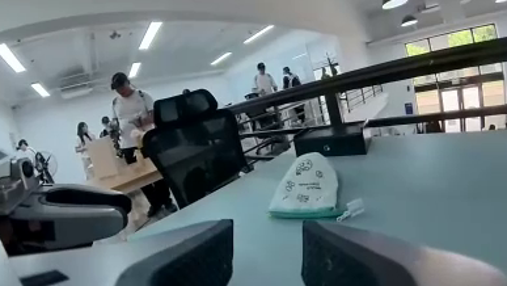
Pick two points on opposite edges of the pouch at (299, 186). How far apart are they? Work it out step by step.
Real size: about 14.1 cm
Edge pixels: (276, 188), (338, 184)
Size in pixels = sqrt((338 - 276)^2 + (188 - 184)^2) = 62 px
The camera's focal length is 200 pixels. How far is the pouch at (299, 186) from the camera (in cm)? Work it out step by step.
Distance from the camera = focal length * real size / size in pixels = 200 * 14.1 / 62 = 45.5 cm
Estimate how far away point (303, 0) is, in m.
3.65
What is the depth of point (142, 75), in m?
4.65
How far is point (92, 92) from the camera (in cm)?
413.8
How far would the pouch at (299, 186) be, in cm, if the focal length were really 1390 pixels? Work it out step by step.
Distance from the camera = focal length * real size / size in pixels = 1390 * 14.1 / 62 = 316.1 cm
